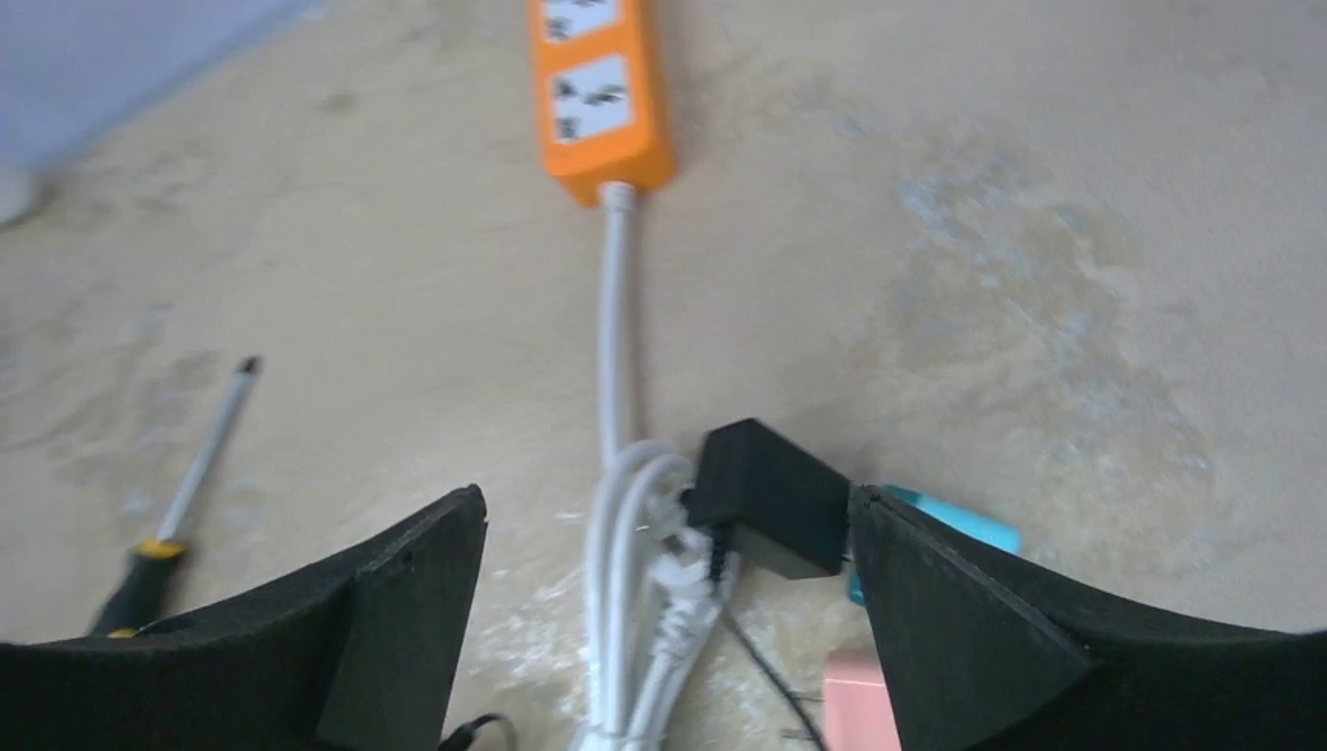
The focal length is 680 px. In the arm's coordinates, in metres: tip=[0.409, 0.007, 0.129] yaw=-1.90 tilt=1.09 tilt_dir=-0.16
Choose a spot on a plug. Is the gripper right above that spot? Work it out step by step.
Plug: pixel (767, 499)
Where the gripper would land: (722, 517)
Offset right in the picture: about 0.012 m
Offset up in the picture: about 0.005 m
Picture right, in the arm's axes = (cos(yaw), sin(yaw)) = (cos(-1.90), sin(-1.90)) = (-0.323, -0.946)
Picture up, in the arm's axes = (-sin(yaw), cos(yaw)) = (0.946, -0.323)
Move = offset right * picture right + offset up * picture up = 0.012 * (-0.323, -0.946) + 0.005 * (0.946, -0.323) = (0.001, -0.013) m
Goal = tip + move = (0.409, 0.007) + (0.001, -0.013) = (0.410, -0.006) m
Distance to move = sqrt(0.001^2 + (-0.013)^2) = 0.013 m
Lined up (within 0.02 m)? 0.013 < 0.02, so yes
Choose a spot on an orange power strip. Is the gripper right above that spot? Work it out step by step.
Orange power strip: pixel (596, 61)
Where the gripper would land: (722, 517)
Offset right in the picture: about -0.055 m
Offset up in the picture: about 0.187 m
Picture right, in the arm's axes = (cos(yaw), sin(yaw)) = (cos(-1.90), sin(-1.90)) = (-0.323, -0.946)
Picture up, in the arm's axes = (-sin(yaw), cos(yaw)) = (0.946, -0.323)
Move = offset right * picture right + offset up * picture up = -0.055 * (-0.323, -0.946) + 0.187 * (0.946, -0.323) = (0.195, -0.008) m
Goal = tip + move = (0.409, 0.007) + (0.195, -0.008) = (0.604, -0.001) m
Distance to move = sqrt(0.195^2 + (-0.008)^2) = 0.195 m
Lined up (within 0.02 m)? 0.195 >= 0.02, so no
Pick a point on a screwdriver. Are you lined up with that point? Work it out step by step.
Screwdriver: pixel (135, 606)
Where the gripper would land: (722, 517)
Offset right in the picture: about -0.298 m
Offset up in the picture: about -0.034 m
Picture right, in the arm's axes = (cos(yaw), sin(yaw)) = (cos(-1.90), sin(-1.90)) = (-0.323, -0.946)
Picture up, in the arm's axes = (-sin(yaw), cos(yaw)) = (0.946, -0.323)
Move = offset right * picture right + offset up * picture up = -0.298 * (-0.323, -0.946) + (-0.034) * (0.946, -0.323) = (0.064, 0.293) m
Goal = tip + move = (0.409, 0.007) + (0.064, 0.293) = (0.473, 0.300) m
Distance to move = sqrt(0.064^2 + 0.293^2) = 0.300 m
Lined up (within 0.02 m)? 0.300 >= 0.02, so no
